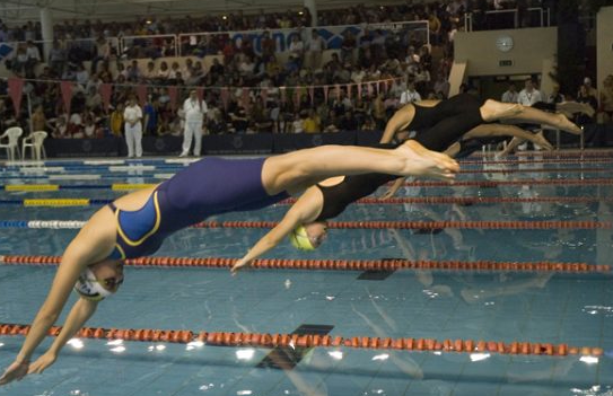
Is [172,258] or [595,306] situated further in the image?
[172,258]

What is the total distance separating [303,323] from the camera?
14.8 ft

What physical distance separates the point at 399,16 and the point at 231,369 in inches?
774

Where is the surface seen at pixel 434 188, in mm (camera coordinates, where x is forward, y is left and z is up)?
(10437, -1672, 118)

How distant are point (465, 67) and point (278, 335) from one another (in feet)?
50.2

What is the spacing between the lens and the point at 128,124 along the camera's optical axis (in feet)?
57.3

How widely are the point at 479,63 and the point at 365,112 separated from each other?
3.31 m

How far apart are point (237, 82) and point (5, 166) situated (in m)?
5.55

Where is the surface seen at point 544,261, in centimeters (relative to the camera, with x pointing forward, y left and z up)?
(580, -174, -46)

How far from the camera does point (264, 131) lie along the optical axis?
59.7 ft

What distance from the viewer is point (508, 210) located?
820cm

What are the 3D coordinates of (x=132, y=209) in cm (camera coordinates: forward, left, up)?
(317, 69, -4)

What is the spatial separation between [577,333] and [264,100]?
14822mm

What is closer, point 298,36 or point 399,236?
point 399,236

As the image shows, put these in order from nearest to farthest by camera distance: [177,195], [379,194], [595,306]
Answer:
[177,195] → [595,306] → [379,194]

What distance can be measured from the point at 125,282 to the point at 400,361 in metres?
2.61

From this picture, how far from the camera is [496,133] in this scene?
7.30 meters

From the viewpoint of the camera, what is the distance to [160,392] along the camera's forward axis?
358cm

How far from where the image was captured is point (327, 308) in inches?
190

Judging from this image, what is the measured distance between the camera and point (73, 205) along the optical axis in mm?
10226

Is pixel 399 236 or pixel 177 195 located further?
pixel 399 236

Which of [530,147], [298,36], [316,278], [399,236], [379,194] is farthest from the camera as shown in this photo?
[298,36]

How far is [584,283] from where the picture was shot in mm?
5114
